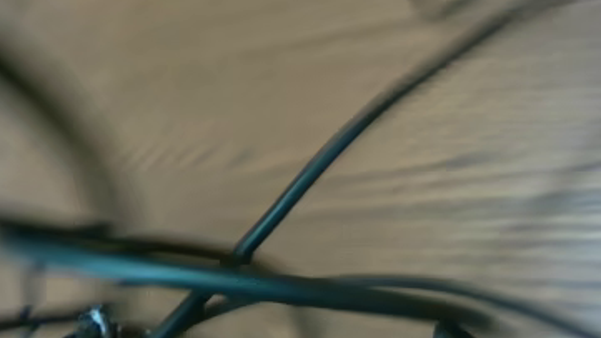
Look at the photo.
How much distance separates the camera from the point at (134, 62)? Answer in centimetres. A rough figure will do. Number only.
59
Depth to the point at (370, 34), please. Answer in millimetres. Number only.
374
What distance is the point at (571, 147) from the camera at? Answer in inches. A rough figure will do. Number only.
11
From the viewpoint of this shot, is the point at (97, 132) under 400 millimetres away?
No
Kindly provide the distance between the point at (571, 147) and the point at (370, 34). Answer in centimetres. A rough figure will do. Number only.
16
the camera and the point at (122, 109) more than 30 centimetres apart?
Yes
